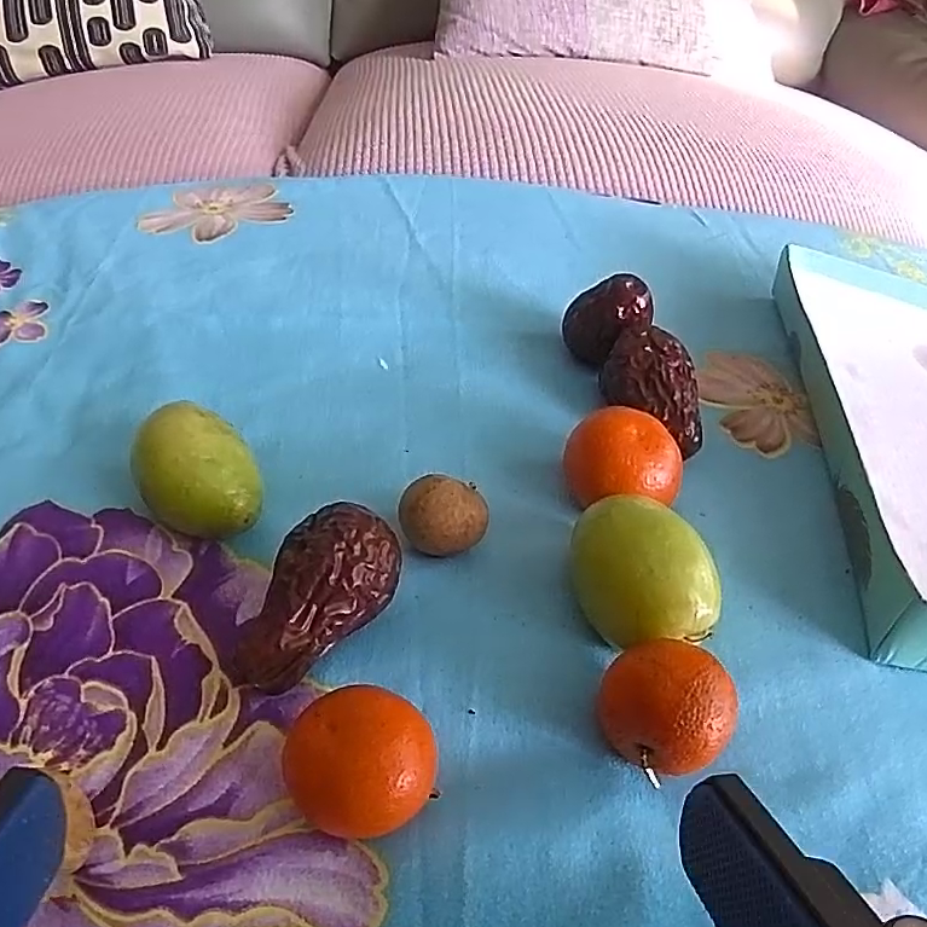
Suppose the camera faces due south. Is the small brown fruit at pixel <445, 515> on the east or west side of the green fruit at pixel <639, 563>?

East

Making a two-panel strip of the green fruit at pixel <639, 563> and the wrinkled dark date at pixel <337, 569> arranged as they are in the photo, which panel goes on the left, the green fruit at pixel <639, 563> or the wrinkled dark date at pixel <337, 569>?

The wrinkled dark date

